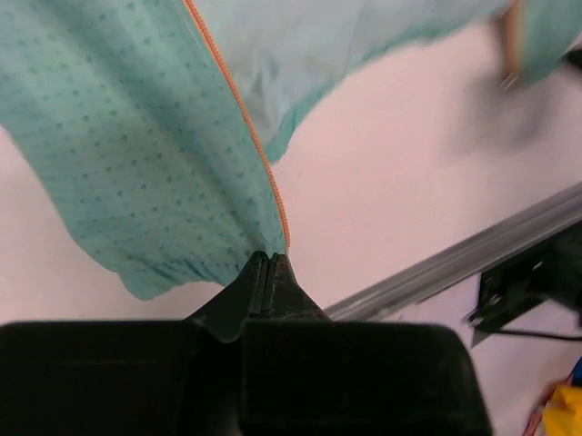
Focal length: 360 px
### How far does the metal rail at (455, 262) sit from the surface at (352, 169) (cm)? Reply in plain English.
The metal rail at (455, 262) lies at a distance from the surface at (352, 169) of about 18.3 cm.

### Looking at this photo, what's the depth of the surface at (461, 311) (cm)? Reply in plain English.
The z-distance from the camera to the surface at (461, 311) is 41.7 cm.

### dist the surface at (347, 145) to the surface at (456, 228) (cm)? Reply in plain English.
The real-world distance between the surface at (347, 145) and the surface at (456, 228) is approximately 16.8 cm.

### Relative to the camera, is the metal rail at (455, 262) farther off than the surface at (347, 145)?
Yes

